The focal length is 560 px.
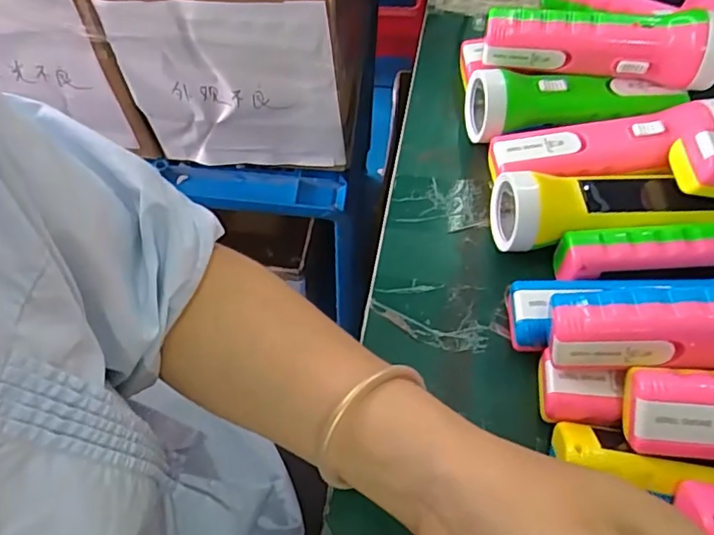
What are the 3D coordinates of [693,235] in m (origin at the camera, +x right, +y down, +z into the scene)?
(0.209, -0.020, 0.350)

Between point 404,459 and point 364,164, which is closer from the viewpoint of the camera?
point 404,459

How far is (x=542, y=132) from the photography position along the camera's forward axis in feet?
1.328

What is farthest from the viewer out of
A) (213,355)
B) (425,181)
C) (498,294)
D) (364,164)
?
(364,164)

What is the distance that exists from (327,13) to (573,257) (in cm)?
28.8

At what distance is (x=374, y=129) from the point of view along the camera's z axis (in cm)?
123.5

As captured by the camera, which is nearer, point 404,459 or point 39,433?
point 39,433

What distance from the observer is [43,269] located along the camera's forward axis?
19.1cm

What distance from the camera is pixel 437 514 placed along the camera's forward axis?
206 millimetres

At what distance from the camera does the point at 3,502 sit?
181 mm

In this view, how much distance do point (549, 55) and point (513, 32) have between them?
0.103 feet

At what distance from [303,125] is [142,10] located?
18.2cm

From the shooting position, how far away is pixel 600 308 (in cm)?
29.6

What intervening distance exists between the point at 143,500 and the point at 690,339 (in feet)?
0.898

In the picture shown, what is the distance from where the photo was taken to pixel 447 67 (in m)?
0.507

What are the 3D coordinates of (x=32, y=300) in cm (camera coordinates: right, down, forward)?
(-10.9, 1.1, 18.9)

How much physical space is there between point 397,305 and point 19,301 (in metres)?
0.242

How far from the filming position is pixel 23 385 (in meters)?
0.182

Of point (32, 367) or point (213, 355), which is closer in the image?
point (32, 367)

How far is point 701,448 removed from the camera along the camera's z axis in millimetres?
277

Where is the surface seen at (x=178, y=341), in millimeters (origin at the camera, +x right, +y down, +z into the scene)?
(-94, 39, 298)

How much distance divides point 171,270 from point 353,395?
0.343ft

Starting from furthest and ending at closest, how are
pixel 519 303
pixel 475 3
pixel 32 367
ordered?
pixel 475 3 → pixel 519 303 → pixel 32 367
